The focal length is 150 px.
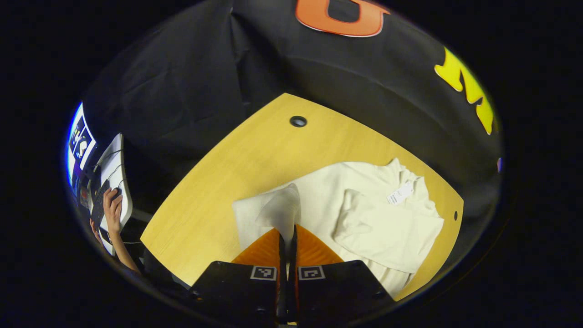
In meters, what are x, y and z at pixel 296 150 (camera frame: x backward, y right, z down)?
(-0.371, 0.016, -0.050)

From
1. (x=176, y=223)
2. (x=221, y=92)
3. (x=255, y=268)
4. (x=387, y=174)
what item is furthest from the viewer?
(x=221, y=92)

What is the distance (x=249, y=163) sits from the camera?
0.343m

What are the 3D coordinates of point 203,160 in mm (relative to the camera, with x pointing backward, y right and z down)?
(-338, -231, -21)

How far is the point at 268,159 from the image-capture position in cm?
35.1

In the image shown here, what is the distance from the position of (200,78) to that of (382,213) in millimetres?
806

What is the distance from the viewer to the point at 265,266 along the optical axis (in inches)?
2.81

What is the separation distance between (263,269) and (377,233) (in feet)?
0.956

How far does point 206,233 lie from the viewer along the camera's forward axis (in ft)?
0.789

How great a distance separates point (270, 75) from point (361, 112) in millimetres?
369

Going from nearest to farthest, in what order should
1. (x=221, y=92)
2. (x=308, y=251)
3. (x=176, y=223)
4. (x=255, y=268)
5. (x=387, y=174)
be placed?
(x=255, y=268) < (x=308, y=251) < (x=176, y=223) < (x=387, y=174) < (x=221, y=92)

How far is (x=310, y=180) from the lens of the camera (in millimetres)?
316

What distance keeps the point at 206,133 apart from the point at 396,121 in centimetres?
83.5

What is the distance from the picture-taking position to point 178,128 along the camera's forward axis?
1.753 feet

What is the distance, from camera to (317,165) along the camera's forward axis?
1.141ft

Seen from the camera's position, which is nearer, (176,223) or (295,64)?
(176,223)

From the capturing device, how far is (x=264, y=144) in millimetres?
379

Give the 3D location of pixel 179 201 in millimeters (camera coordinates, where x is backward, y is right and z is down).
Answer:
(-271, -272, 93)

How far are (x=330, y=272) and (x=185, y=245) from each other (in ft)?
1.074

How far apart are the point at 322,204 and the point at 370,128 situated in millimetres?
355

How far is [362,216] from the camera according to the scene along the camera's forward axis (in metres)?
0.271

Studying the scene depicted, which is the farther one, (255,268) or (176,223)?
(176,223)

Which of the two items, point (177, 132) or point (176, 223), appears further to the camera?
point (177, 132)
